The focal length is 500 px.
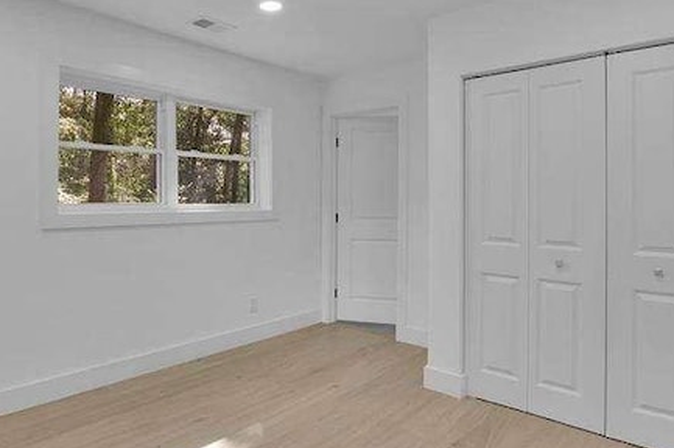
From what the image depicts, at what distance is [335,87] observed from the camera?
489 centimetres

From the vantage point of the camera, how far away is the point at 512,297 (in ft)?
10.2

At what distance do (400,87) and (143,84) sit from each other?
2.21 meters

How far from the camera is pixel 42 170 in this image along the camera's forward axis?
285 cm

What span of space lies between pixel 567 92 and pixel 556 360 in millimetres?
1491

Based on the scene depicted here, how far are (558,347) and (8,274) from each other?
3.17 m

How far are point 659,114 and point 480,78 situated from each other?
963 millimetres

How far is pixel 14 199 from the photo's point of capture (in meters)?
2.74

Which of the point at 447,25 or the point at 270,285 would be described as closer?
the point at 447,25

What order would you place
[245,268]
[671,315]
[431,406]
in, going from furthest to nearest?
[245,268], [431,406], [671,315]

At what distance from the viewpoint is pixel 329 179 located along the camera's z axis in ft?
16.3

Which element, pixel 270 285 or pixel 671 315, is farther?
pixel 270 285

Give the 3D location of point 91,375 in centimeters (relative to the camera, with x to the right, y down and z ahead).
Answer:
(-161, 99, 313)

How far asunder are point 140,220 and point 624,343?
3.00m

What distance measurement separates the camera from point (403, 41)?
385 centimetres

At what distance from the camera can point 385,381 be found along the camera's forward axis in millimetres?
3509

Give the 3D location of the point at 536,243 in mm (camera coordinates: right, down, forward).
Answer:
(1129, 108, 3013)

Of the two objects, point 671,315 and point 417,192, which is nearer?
point 671,315

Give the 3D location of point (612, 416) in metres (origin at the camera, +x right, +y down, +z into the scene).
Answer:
(1.42, 1.00, 2.79)

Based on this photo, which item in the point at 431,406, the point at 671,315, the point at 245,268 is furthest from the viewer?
the point at 245,268

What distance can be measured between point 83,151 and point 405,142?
2630 mm

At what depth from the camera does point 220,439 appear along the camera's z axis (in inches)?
102

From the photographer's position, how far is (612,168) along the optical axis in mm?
2760
